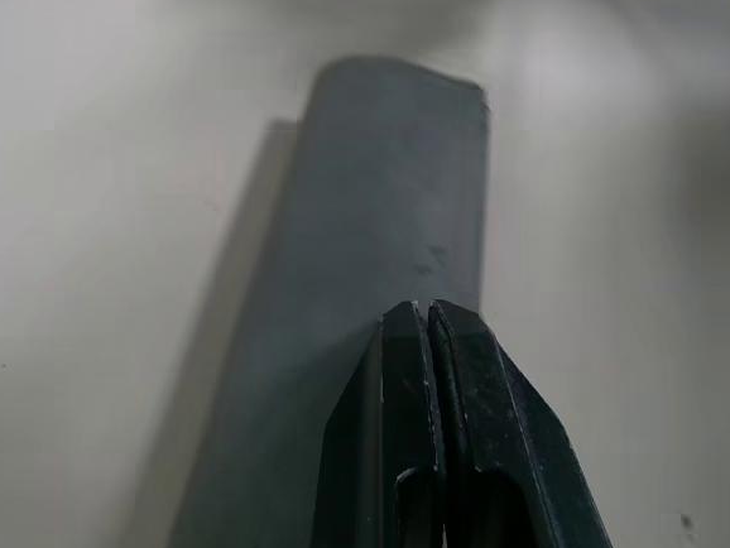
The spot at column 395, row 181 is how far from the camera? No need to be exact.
About 0.12 m.

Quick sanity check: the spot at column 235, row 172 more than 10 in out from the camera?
No.

